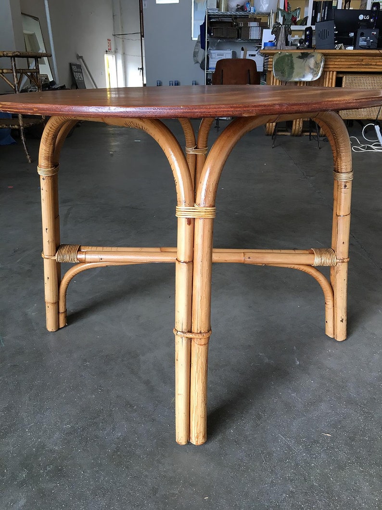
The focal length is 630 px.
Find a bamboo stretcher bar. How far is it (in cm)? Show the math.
Pixel: (216, 255)
Edges: (55, 255), (335, 257)
Size in pixels = √((335 - 55)² + (257 - 255)²) = 280 px
Physical size ≈ 89.0 cm
Distance = focal length × physical size / size in pixels = 630 × 89.0 / 280 = 200.2 cm
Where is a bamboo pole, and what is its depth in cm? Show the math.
Pixel: (339, 214)
Edges: (335, 113), (341, 340)
Size in pixels = √((341 - 335)² + (340 - 113)²) = 227 px
Physical size ≈ 70.7 cm
Distance = focal length × physical size / size in pixels = 630 × 70.7 / 227 = 196.2 cm
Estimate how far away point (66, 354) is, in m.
2.02
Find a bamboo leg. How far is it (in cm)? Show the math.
Pixel: (183, 326)
Edges: (182, 444), (183, 217)
Size in pixels = √((183 - 182)² + (444 - 217)²) = 227 px
Physical size ≈ 58.1 cm
Distance = focal length × physical size / size in pixels = 630 × 58.1 / 227 = 161.2 cm
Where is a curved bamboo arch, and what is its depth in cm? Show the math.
Pixel: (249, 125)
Edges: (205, 166), (345, 127)
Size in pixels = √((345 - 205)² + (166 - 127)²) = 145 px
Physical size ≈ 35.6 cm
Distance = focal length × physical size / size in pixels = 630 × 35.6 / 145 = 154.7 cm
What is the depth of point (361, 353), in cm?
202.7
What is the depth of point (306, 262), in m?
1.99
